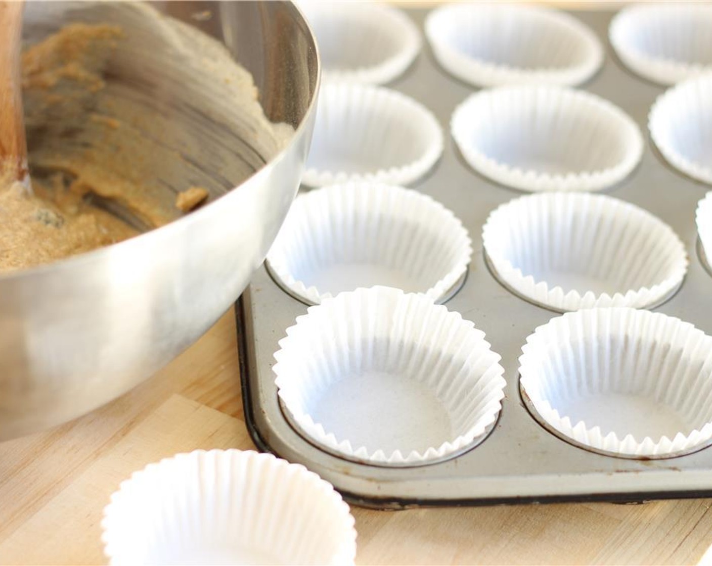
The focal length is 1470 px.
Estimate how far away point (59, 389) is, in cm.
36.1
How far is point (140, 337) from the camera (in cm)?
36.6
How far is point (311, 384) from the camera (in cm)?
44.6
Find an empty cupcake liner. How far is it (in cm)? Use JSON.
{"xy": [389, 379], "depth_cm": 45.7}
